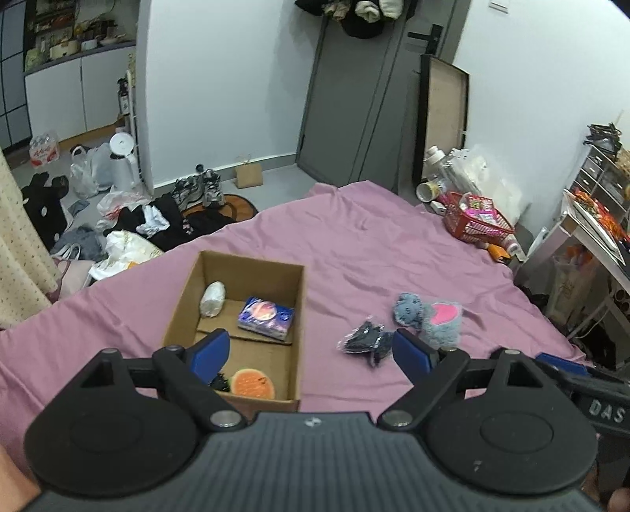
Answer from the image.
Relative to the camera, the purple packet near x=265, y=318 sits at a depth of 395 millimetres.
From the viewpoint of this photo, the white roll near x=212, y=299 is 386 millimetres away.
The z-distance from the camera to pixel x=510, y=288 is 541 millimetres.
